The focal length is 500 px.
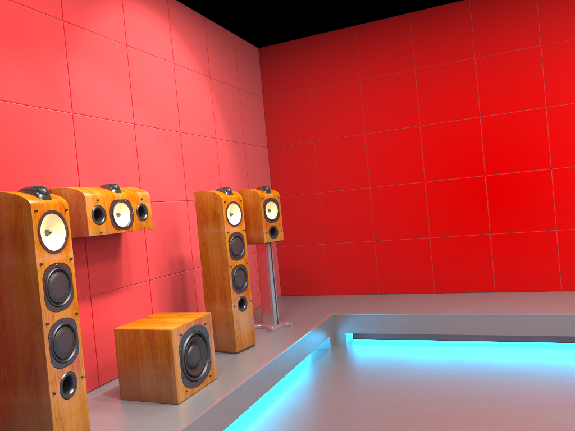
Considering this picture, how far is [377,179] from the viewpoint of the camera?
15.0ft

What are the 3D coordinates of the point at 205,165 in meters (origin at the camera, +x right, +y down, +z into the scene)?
(-0.64, -0.39, 3.90)

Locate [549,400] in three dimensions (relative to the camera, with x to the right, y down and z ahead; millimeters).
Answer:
(1373, 970, 2610)

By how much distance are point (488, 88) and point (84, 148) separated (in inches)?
127

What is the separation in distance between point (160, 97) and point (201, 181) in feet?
2.35

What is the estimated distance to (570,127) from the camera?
3.97m

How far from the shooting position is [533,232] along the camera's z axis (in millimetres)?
4105

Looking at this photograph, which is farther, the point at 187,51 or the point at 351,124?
the point at 351,124

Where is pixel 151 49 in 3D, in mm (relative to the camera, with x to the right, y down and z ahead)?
(-923, -1129, 3388)

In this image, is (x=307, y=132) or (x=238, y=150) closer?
(x=238, y=150)

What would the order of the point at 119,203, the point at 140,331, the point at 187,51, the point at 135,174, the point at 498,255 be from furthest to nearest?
1. the point at 498,255
2. the point at 187,51
3. the point at 135,174
4. the point at 119,203
5. the point at 140,331

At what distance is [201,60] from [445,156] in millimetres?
2218

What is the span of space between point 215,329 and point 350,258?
1892mm

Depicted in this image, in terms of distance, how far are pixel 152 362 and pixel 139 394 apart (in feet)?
0.63

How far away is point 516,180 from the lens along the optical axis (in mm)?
4137

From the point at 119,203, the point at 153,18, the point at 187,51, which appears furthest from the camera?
the point at 187,51

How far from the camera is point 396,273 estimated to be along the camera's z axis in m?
4.56

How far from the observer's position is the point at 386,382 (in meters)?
3.08

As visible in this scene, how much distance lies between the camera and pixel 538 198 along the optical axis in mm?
4080

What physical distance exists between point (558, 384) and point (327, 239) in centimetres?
241

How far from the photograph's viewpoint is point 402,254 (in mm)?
4532

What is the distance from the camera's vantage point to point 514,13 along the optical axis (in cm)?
408

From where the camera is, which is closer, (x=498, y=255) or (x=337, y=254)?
(x=498, y=255)
